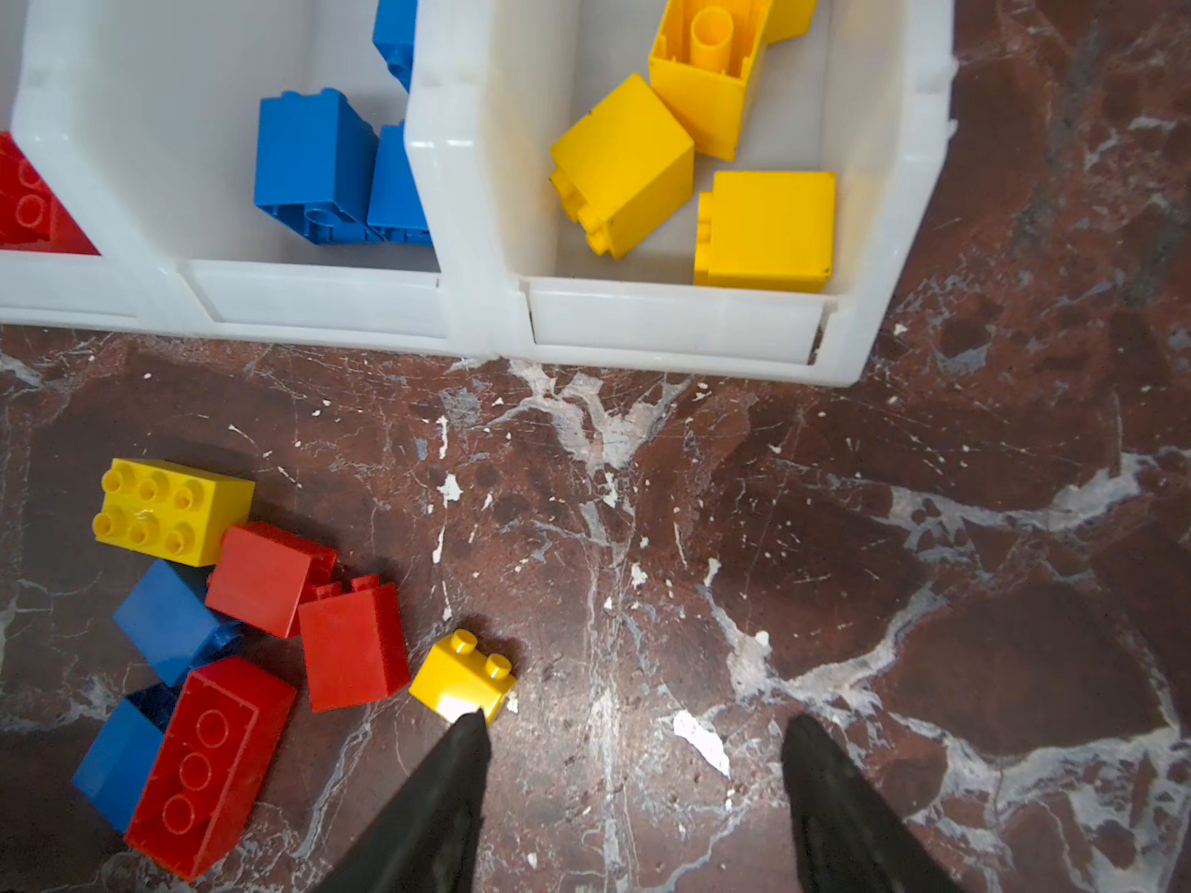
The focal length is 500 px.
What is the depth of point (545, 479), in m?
0.201
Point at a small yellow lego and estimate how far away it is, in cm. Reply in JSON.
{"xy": [173, 507], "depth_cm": 19.4}
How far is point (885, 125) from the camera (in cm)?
12.6
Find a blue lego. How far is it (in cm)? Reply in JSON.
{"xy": [316, 150], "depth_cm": 18.2}
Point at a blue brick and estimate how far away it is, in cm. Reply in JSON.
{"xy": [396, 209], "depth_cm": 19.3}
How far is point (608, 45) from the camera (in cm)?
20.4
